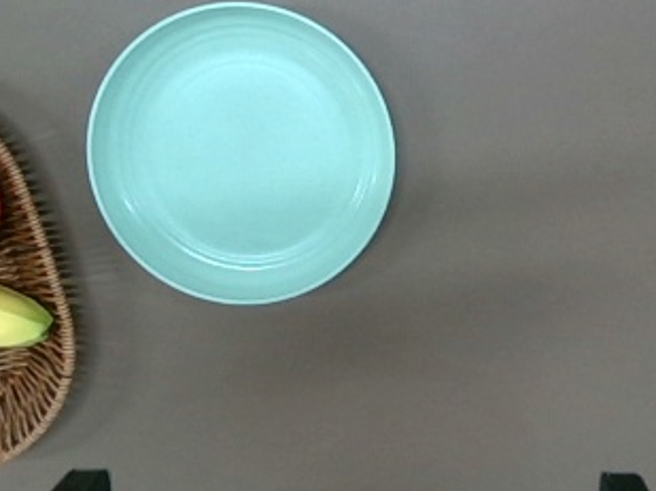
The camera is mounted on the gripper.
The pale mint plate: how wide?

194 millimetres.

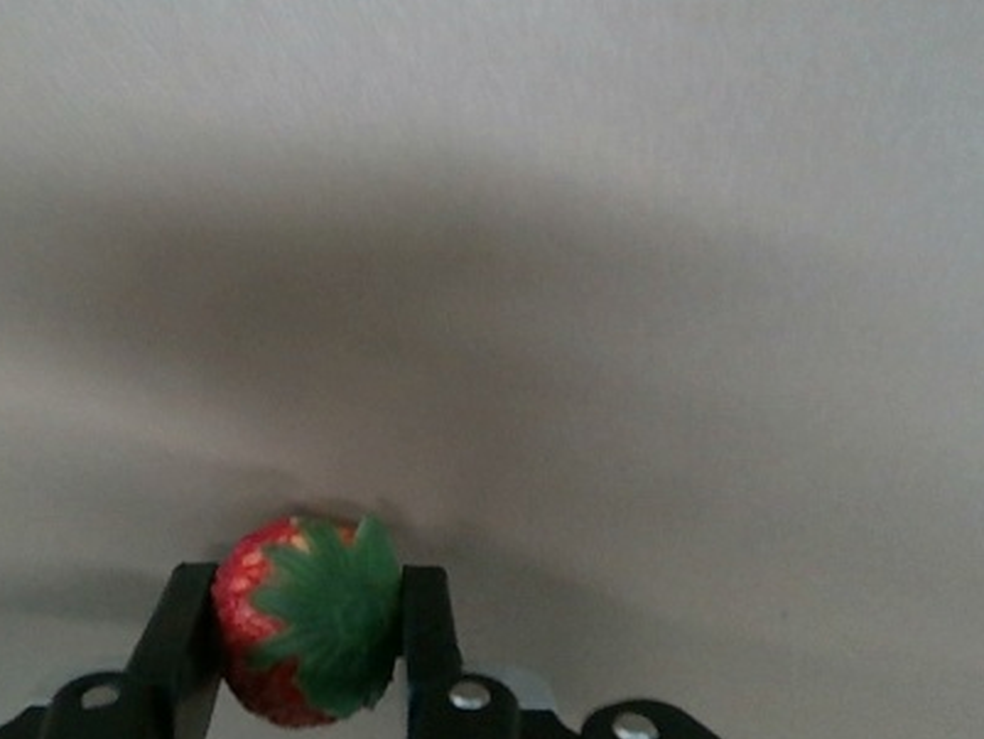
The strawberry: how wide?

27 millimetres.

